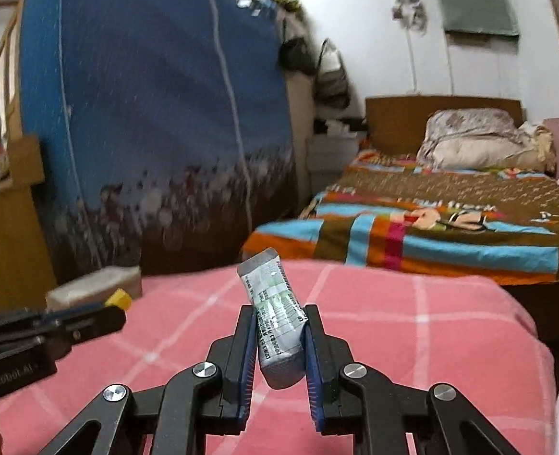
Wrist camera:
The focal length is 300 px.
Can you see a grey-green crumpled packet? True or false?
true
